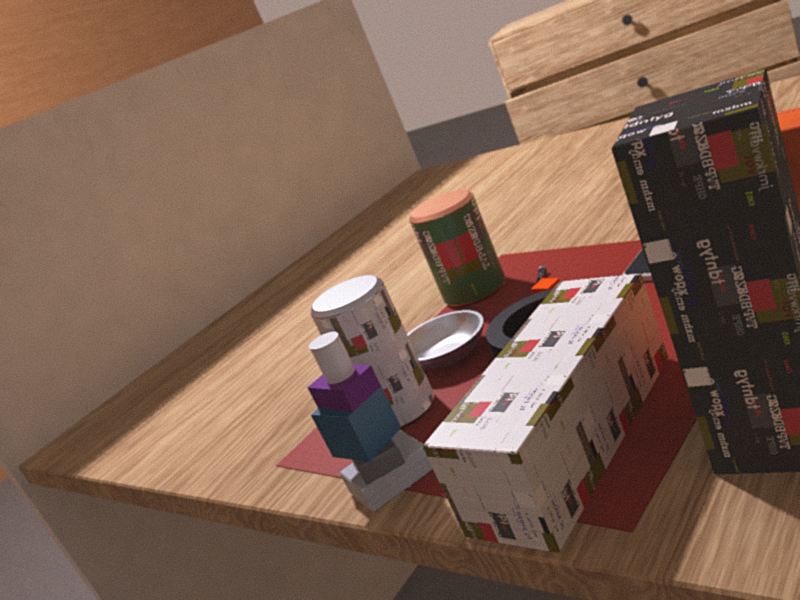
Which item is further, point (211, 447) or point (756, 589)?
point (211, 447)

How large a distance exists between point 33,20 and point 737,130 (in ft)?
12.458

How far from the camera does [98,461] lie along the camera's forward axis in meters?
0.854

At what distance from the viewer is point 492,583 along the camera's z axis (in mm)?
1358

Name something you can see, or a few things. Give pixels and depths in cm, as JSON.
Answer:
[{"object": "box", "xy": [724, 261], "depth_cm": 38.3}, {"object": "bowl", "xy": [446, 338], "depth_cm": 75.7}]

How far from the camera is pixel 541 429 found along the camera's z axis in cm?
43.7

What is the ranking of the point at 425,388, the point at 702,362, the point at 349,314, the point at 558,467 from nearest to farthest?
the point at 702,362
the point at 558,467
the point at 349,314
the point at 425,388

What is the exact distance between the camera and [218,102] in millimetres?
1213

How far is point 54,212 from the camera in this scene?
1004mm

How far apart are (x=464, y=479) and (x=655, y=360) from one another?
0.631 feet

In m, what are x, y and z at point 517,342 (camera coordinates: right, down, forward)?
(0.082, 0.030, 0.533)

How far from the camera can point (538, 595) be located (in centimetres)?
129.0

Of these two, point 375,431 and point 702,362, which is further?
point 375,431

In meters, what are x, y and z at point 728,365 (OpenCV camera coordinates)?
(0.177, 0.035, 0.411)

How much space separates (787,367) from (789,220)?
0.262 ft

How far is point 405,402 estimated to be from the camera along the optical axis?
24.94 inches

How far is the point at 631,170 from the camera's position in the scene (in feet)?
1.247

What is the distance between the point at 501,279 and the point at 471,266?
0.044 metres
